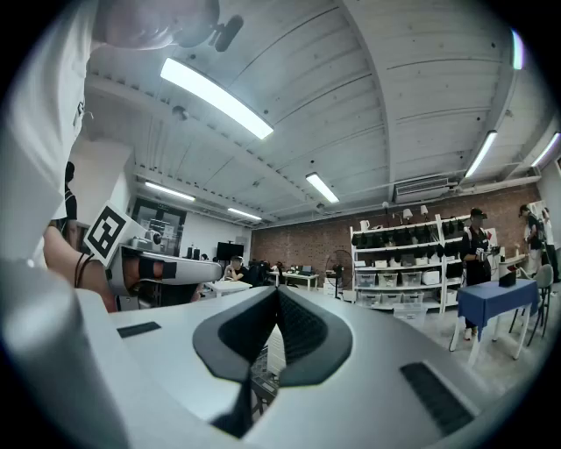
the point at (258, 152) depth (from camera) ... 233cm.
the point at (230, 140) / the point at (282, 255) distance ... 465cm.
depth at the point at (162, 167) ... 254cm.
depth to the point at (282, 255) ... 563cm.
